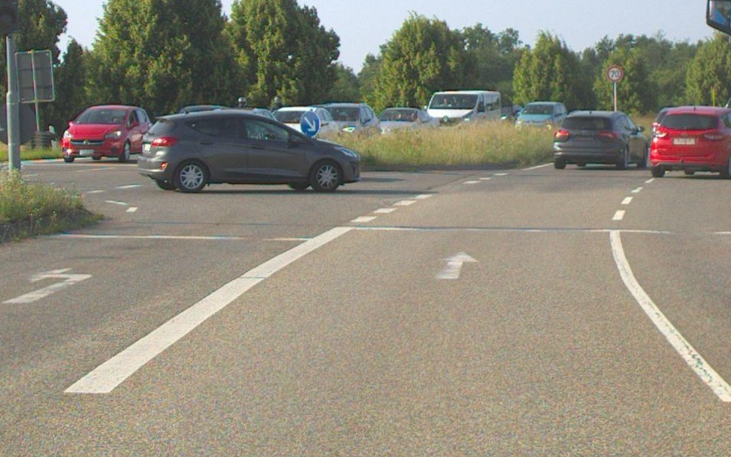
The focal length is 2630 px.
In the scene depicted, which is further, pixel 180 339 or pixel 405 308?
pixel 405 308

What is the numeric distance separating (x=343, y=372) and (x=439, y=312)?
4.66 m

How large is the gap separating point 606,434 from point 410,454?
1.24m

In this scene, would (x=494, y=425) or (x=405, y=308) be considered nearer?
(x=494, y=425)

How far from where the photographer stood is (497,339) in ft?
59.1

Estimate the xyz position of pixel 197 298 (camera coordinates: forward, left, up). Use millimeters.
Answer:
(21394, 1363, -563)

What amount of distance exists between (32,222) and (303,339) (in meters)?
13.8

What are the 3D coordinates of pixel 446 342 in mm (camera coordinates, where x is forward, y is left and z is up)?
(17497, -537, -756)

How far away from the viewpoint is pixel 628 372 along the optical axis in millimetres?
15738

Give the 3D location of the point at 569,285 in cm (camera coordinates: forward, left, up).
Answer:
(2324, -180, -50)

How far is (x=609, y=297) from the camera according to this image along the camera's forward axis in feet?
72.2

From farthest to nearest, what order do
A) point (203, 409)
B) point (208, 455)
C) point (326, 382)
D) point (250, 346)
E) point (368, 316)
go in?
point (368, 316) → point (250, 346) → point (326, 382) → point (203, 409) → point (208, 455)

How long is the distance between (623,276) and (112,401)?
36.1ft

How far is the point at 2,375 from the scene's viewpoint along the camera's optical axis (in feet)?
49.9

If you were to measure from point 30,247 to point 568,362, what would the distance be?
13.2 metres

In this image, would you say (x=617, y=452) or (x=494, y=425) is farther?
(x=494, y=425)

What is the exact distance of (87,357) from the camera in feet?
53.5

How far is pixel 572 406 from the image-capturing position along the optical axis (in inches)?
548

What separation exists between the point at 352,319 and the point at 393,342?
1824 millimetres

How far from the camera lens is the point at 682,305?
21.1 m

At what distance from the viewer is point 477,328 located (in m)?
18.7

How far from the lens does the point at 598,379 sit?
1528cm

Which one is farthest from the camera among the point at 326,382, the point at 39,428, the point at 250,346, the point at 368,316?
the point at 368,316
